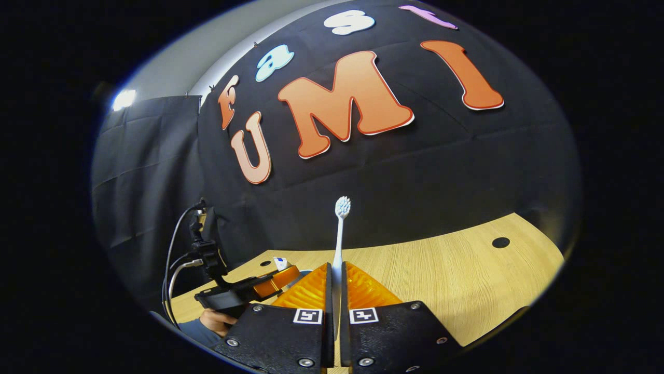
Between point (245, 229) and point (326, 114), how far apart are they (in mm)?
797

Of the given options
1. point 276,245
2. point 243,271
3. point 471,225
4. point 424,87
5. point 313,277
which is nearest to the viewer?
point 313,277

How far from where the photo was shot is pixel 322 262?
0.511 meters

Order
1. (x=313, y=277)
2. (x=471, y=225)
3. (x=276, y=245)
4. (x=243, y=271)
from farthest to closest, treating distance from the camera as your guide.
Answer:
(x=276, y=245) > (x=243, y=271) > (x=471, y=225) > (x=313, y=277)

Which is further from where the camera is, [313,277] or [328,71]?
[328,71]

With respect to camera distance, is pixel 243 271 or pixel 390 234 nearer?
pixel 390 234

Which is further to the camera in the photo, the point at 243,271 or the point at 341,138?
the point at 243,271

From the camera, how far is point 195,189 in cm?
76.2

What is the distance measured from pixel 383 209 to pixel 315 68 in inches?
21.74

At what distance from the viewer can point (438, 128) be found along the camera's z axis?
32.0 centimetres

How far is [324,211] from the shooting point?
21.81 inches

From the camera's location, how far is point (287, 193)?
602 millimetres

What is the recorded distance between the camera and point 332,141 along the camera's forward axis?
1.491 ft

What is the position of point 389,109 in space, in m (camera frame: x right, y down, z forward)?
(0.140, -0.232, 0.354)

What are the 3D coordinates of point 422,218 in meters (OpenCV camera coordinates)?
(0.254, 0.090, 0.421)

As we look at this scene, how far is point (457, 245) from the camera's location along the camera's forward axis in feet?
1.042

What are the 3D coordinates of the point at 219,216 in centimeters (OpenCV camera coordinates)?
(-68.4, 17.0, 81.4)

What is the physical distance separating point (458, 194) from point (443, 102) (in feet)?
0.893

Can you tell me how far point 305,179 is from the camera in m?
0.545

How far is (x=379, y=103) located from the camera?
1.169 feet

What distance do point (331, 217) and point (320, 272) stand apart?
0.425m

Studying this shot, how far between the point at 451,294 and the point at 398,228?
11.54 inches

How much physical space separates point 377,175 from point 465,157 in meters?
0.252
